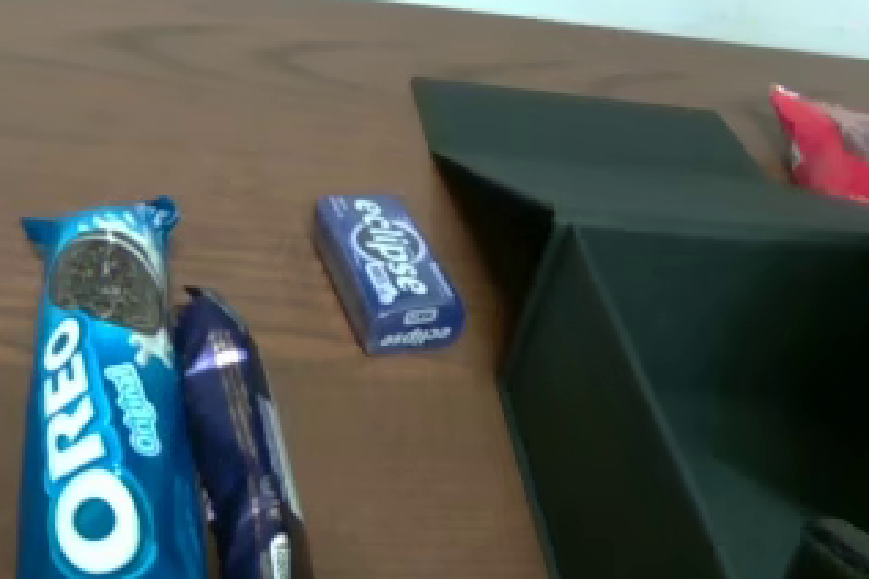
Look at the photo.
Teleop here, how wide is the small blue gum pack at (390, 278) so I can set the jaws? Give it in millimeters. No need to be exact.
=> 40mm
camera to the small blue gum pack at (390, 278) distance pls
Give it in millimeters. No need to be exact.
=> 345mm
